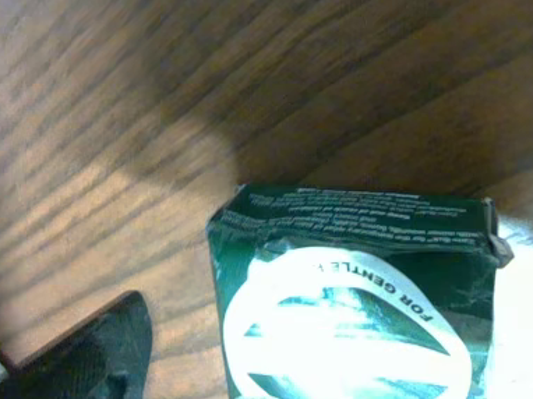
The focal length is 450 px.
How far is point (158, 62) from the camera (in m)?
0.12
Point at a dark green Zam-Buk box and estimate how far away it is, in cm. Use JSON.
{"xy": [356, 269], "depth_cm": 8.2}
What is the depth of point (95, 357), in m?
0.07
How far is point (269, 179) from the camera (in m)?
0.12
